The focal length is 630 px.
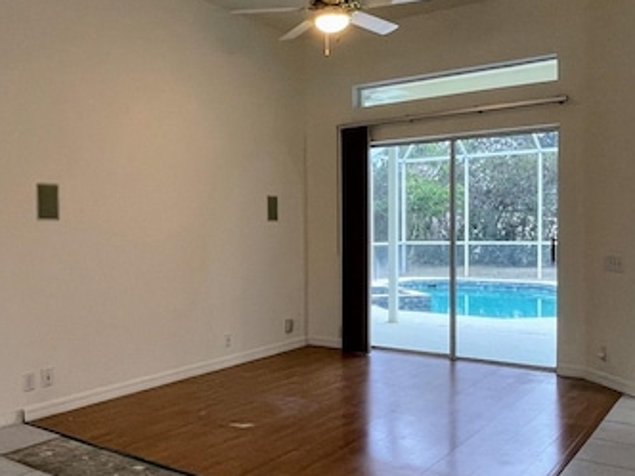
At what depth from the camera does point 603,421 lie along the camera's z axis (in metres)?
4.47

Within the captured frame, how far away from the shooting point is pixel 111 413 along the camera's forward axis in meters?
4.33

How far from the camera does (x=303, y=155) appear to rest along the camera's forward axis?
7047mm

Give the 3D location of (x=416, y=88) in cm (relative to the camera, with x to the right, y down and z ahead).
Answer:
(96, -151, 654)

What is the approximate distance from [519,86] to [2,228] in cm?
458

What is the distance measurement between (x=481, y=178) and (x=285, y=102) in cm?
216

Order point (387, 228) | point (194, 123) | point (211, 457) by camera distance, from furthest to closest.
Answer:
point (387, 228) → point (194, 123) → point (211, 457)

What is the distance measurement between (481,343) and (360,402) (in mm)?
2267

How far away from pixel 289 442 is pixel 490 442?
122 centimetres

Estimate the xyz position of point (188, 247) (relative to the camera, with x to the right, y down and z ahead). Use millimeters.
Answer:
(-1168, 86, 5505)

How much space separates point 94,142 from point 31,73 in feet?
2.23

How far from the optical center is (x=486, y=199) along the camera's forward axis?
6388 mm

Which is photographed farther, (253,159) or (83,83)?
(253,159)

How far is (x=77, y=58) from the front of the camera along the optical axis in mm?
4484

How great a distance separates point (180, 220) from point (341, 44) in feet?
9.09

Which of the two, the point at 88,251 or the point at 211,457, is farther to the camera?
the point at 88,251

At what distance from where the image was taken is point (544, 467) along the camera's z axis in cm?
358

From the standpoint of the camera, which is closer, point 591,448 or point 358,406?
point 591,448

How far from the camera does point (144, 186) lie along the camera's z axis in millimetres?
5045

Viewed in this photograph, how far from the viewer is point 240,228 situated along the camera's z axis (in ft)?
20.1

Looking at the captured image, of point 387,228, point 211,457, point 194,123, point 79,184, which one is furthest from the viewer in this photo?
point 387,228

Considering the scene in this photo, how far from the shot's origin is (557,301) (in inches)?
231

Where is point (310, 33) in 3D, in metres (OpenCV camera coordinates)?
(-0.10, -2.13, 6.61)
